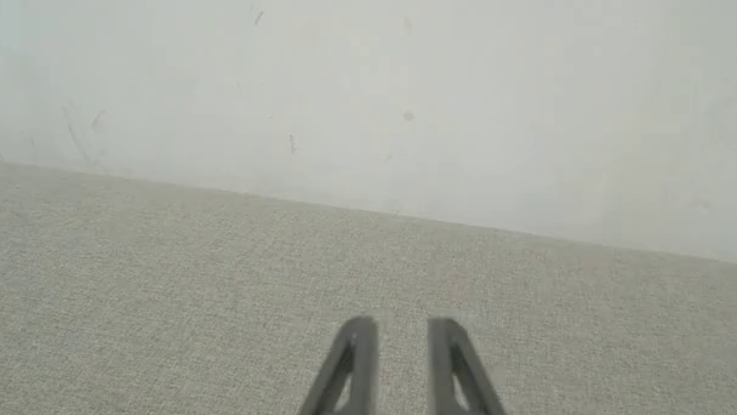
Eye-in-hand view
Is it the spot at (212, 91) or the spot at (492, 297) that's farther from the camera?
[a] the spot at (212, 91)
[b] the spot at (492, 297)
-> a
is the camera less than 70 cm away from the spot at (433, 240)
[a] No
[b] Yes
-> b
does the spot at (58, 204) exceed 100 cm in distance from the camera
[a] Yes
[b] No
-> b
How much distance lies between the spot at (489, 120) and the spot at (433, 240), point to point?
[a] 19.8 cm
[b] 37.8 cm
[c] 137.9 cm
[d] 72.2 cm
-> a
